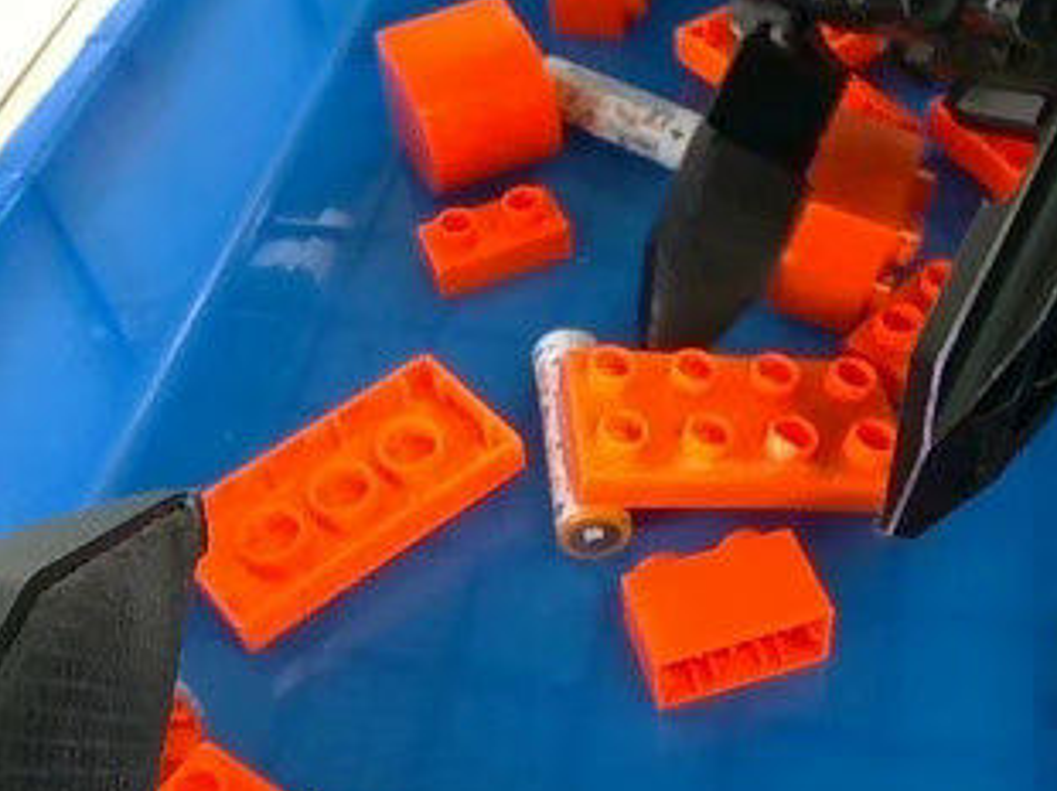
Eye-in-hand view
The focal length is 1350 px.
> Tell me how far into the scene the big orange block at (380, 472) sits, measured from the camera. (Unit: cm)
24.2cm
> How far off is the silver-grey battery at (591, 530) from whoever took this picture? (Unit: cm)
23.2cm
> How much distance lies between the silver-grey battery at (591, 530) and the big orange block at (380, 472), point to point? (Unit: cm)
4.0cm
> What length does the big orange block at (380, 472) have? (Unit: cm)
5.8cm
